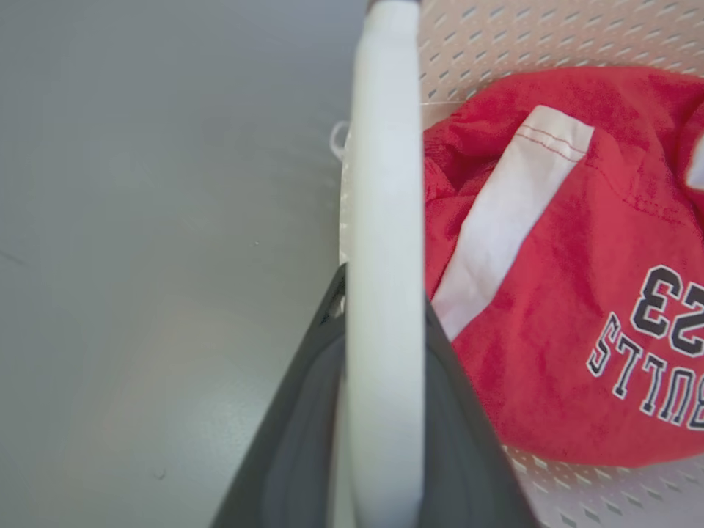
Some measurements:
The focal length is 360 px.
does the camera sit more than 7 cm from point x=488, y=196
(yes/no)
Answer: Yes
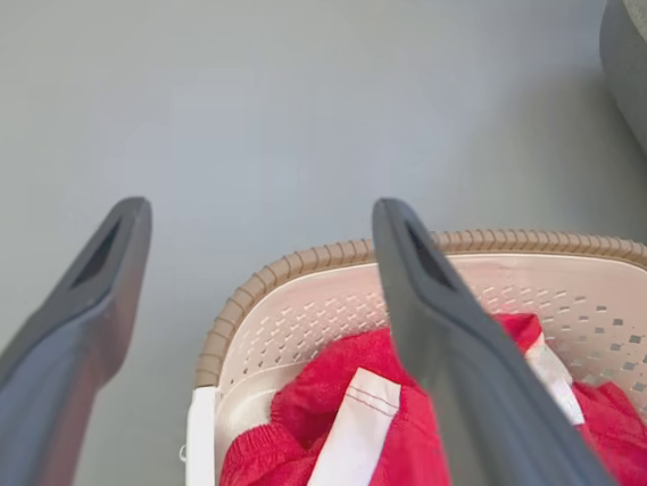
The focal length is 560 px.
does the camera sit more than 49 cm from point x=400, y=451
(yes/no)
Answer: No
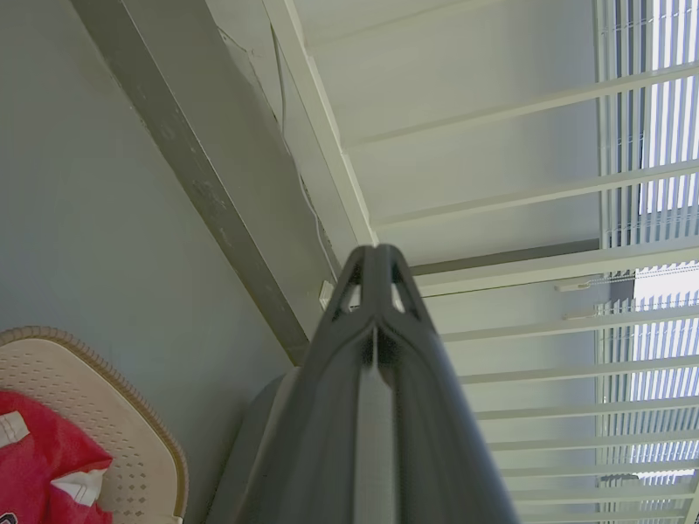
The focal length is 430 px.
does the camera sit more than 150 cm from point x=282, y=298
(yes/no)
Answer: No
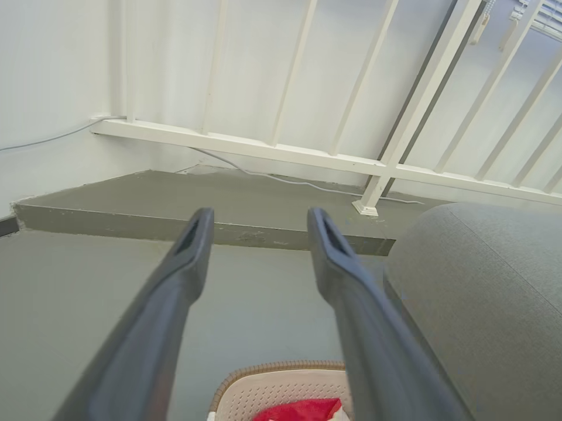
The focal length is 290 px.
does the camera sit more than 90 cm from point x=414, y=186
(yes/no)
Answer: Yes
